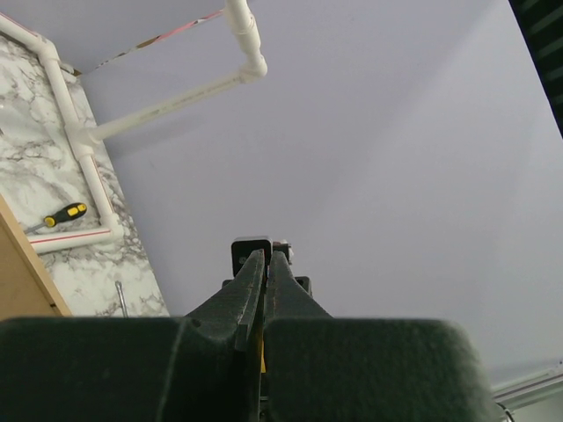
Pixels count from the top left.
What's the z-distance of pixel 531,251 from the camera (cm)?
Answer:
76.8 cm.
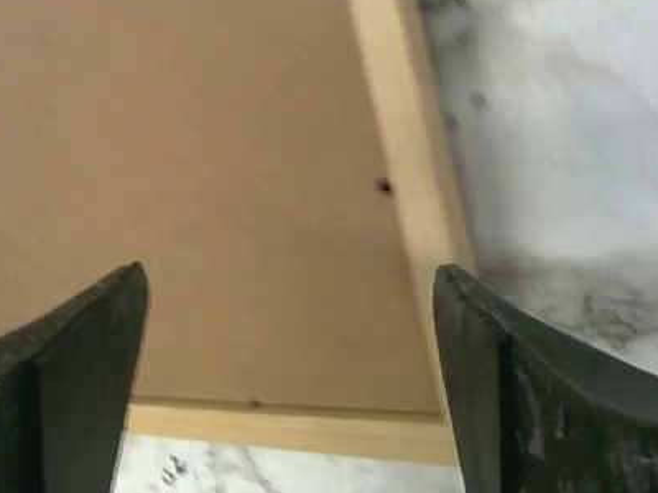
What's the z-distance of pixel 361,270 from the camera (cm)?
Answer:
23.5 cm.
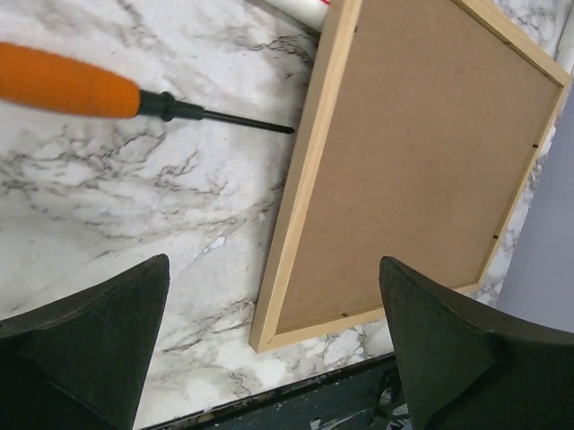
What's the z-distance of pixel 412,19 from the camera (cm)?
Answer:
27.5 cm.
